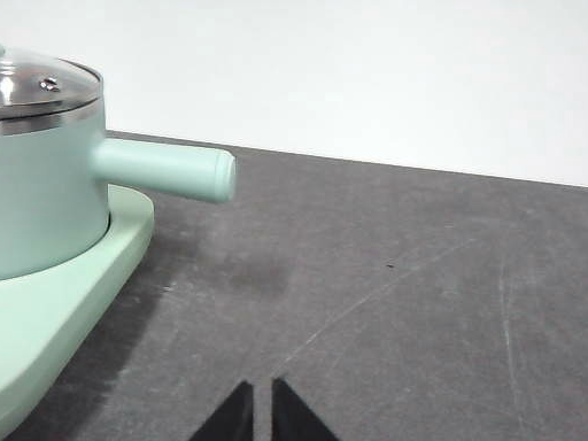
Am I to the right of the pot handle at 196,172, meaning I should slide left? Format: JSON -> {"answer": true}
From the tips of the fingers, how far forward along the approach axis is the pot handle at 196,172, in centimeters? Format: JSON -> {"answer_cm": 19.2}
